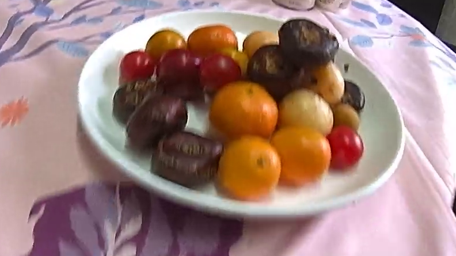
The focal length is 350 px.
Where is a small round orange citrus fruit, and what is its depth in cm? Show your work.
Location: (249, 166)
Endpoints: (219, 163), (279, 173)
Apparent size = √((279 − 219)² + (173 − 163)²) = 61 px
Actual size ≈ 3.5 cm
Depth = focal length × actual size / apparent size = 350 × 3.5 / 61 = 20.1 cm
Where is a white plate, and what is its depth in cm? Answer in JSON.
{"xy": [383, 127], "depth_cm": 26.4}
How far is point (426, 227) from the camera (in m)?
0.23
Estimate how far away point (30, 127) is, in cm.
24.8
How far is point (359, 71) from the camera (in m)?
0.32
